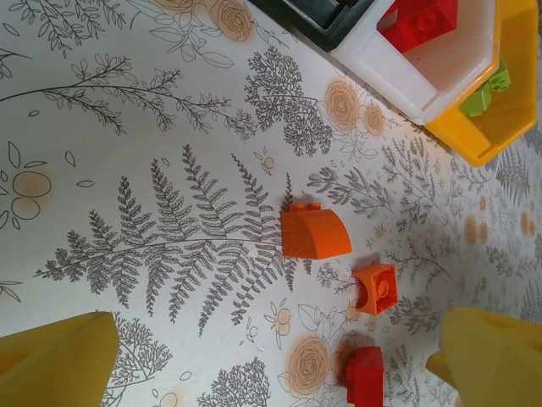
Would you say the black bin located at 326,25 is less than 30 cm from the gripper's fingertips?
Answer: Yes
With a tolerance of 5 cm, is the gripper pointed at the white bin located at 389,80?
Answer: No
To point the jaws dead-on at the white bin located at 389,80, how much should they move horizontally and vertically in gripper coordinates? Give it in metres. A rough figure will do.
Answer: Right by 0.08 m, up by 0.05 m
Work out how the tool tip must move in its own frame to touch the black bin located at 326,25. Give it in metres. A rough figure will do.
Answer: Right by 0.03 m, up by 0.08 m, forward by 0.16 m
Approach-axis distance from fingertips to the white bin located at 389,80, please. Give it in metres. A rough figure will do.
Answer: 0.19 m
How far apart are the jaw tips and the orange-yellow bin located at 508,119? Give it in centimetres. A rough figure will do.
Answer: 36 cm
